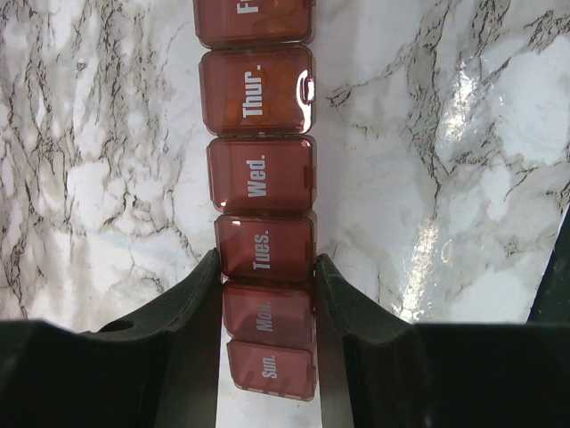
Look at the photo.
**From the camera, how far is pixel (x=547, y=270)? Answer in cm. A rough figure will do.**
18

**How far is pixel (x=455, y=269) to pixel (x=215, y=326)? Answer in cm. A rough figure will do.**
13

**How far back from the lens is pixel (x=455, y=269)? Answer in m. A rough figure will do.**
0.18

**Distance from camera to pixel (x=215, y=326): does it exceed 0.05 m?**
Yes

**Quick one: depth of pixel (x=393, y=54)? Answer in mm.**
174

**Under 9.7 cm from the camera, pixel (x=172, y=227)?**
No

